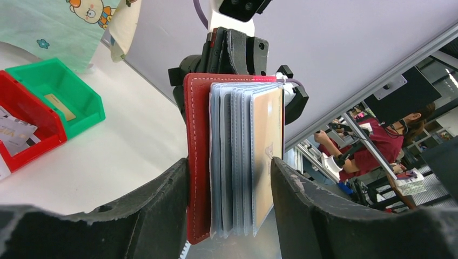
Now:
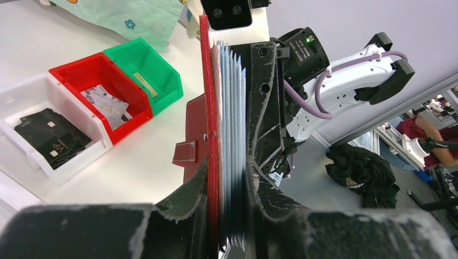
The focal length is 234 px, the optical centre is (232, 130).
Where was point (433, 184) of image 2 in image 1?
[354, 196]
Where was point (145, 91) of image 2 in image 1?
[57, 114]
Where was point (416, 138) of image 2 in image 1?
[331, 156]
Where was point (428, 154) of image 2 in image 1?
[341, 168]
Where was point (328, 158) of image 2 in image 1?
hidden
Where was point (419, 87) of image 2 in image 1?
[325, 110]
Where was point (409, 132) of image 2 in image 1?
[327, 150]
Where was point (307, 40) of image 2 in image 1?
moved
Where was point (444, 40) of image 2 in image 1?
[335, 74]
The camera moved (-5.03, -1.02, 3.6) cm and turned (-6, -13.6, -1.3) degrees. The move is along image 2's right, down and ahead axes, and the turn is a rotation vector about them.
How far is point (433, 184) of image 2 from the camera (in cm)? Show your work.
Same point in image 1: (354, 196)
Lens distortion: small
Corrected for the turn = (354, 196) rotated by (6, 13.6, 1.3) degrees = (430, 183)
Shift in x = 430 − 433 = -3 px, too small to triangulate
Estimated depth ≈ 369.0 cm
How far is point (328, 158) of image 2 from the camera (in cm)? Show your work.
Same point in image 1: hidden, so can't triangulate
Estimated depth ≈ 91.6 cm
